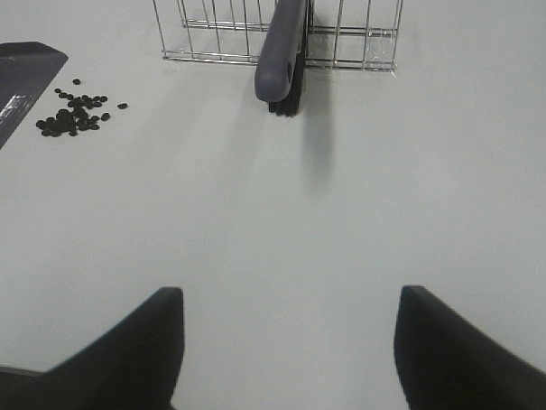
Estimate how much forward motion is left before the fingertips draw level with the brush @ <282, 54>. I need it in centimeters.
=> ~27.1 cm.
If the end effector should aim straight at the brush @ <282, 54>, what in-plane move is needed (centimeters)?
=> Left by 0.0 cm, up by 5.3 cm.
